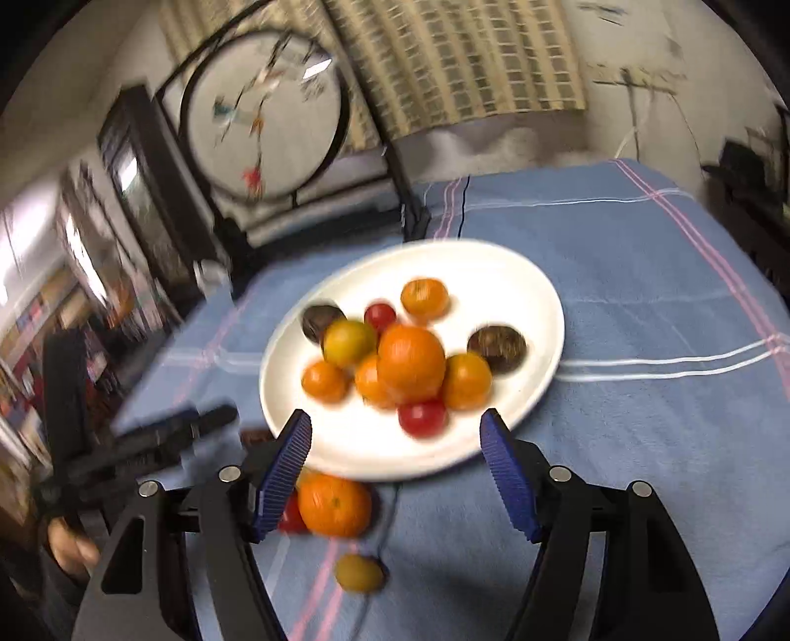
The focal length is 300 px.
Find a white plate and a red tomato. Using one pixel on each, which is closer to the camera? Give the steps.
White plate: pixel (492, 283), depth ≈ 26.8 cm
Red tomato: pixel (420, 419), depth ≈ 17.6 cm
Compare the depths: 17.6 < 26.8
Closer: red tomato
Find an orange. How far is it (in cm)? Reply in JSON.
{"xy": [335, 506], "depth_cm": 14.5}
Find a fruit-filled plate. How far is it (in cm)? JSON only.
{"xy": [325, 359], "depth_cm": 22.8}
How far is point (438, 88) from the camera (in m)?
0.68
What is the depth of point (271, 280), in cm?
49.4
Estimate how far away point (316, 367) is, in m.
0.23
